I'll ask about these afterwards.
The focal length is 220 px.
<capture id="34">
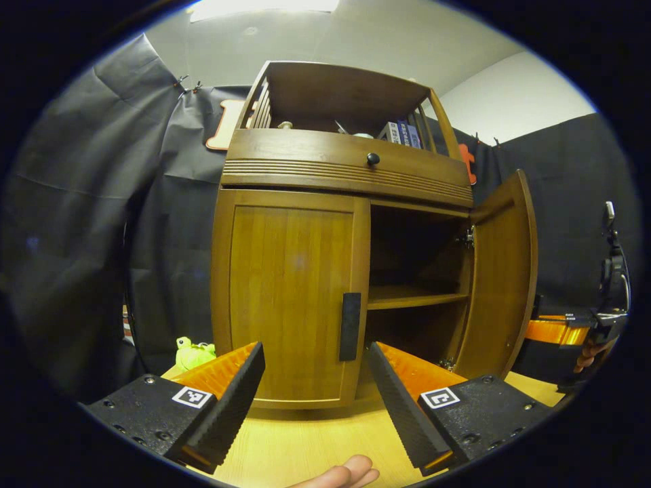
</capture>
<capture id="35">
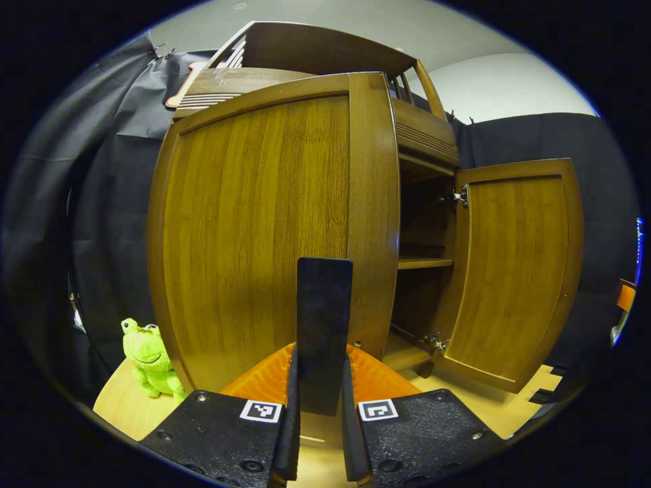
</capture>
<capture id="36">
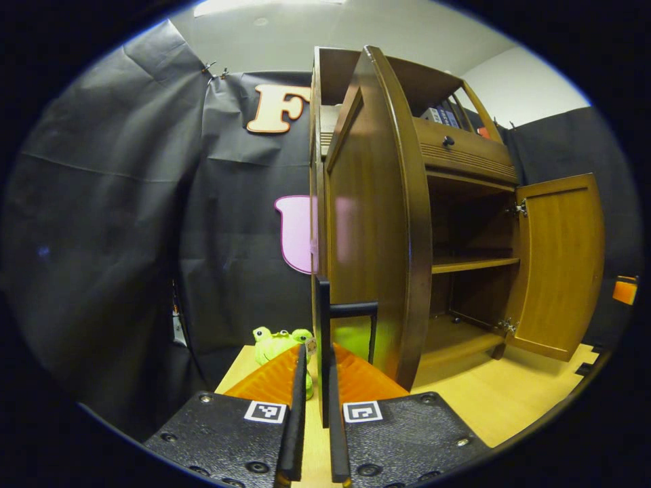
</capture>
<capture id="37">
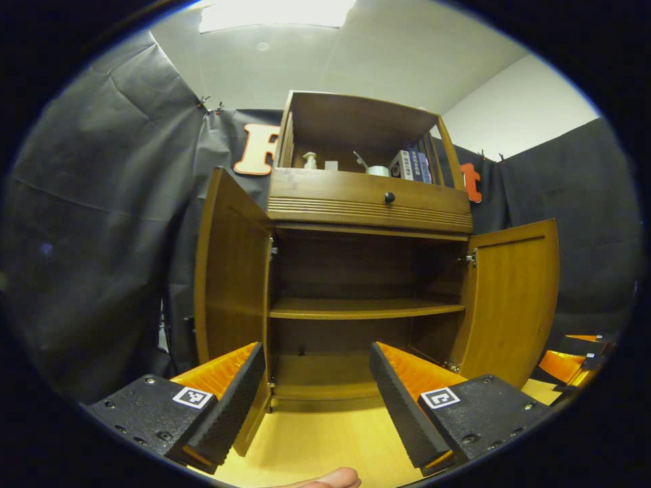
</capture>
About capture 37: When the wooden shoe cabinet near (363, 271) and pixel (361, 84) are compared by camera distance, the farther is pixel (361, 84).
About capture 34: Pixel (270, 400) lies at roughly 31.9 centimetres from the camera.
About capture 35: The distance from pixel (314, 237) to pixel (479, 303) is 40.2 centimetres.
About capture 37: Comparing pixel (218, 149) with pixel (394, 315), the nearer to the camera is pixel (394, 315).
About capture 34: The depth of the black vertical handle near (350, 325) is 32.5 centimetres.
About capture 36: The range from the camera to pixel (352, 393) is 7.2 centimetres.
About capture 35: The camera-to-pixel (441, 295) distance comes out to 45.1 centimetres.
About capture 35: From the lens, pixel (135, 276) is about 46.1 centimetres away.
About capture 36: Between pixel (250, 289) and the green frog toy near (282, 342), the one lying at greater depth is pixel (250, 289).
